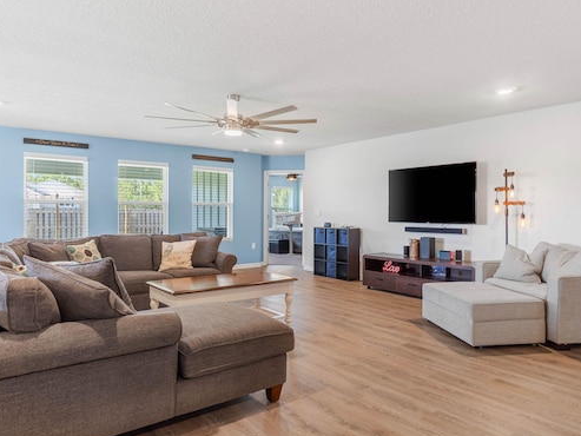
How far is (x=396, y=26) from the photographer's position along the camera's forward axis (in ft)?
8.82

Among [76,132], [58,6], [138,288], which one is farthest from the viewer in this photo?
[76,132]

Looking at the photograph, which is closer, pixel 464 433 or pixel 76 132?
pixel 464 433

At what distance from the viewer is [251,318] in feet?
8.51

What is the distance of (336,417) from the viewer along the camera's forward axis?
7.75ft

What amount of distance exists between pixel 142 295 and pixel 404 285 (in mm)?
3510

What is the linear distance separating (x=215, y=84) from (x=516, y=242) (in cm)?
412

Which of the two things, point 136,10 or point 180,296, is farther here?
point 180,296

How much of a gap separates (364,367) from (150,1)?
2.91 meters

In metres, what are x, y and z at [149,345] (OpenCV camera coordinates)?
(-0.72, 0.65, 2.09)

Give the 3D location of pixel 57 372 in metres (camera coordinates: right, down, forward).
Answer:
(-1.06, 0.70, 1.87)

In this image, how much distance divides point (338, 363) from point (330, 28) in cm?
248

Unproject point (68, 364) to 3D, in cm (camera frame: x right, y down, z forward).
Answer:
(-102, 67, 189)

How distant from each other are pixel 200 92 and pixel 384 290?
3870mm

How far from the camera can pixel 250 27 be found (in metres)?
2.74

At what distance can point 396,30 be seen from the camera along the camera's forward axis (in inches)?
108

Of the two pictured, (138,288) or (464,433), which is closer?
(464,433)

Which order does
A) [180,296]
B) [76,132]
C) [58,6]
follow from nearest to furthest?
[58,6], [180,296], [76,132]

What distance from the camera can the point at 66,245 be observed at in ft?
16.4

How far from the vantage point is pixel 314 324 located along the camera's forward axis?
14.0 feet

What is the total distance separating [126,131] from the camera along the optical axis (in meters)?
6.36

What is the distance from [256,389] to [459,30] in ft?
8.89

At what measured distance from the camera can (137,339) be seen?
6.73 ft
